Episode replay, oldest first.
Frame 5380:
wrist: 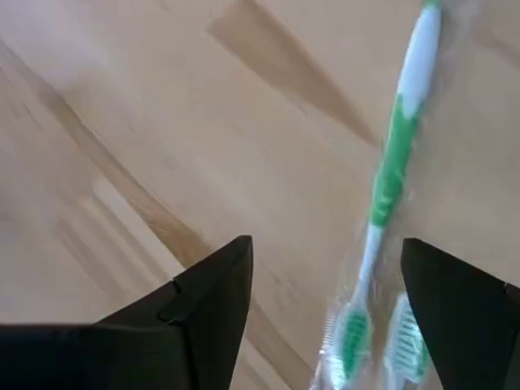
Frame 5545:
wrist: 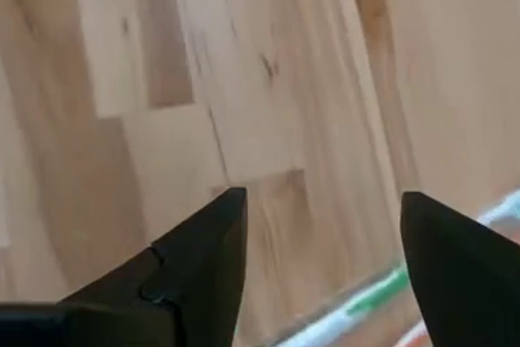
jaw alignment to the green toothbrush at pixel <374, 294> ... 3.1cm right, 8.9cm down
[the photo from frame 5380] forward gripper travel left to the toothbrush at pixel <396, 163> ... 6.4cm
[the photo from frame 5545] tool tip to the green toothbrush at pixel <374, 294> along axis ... 8.4cm
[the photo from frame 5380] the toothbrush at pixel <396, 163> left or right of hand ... Right
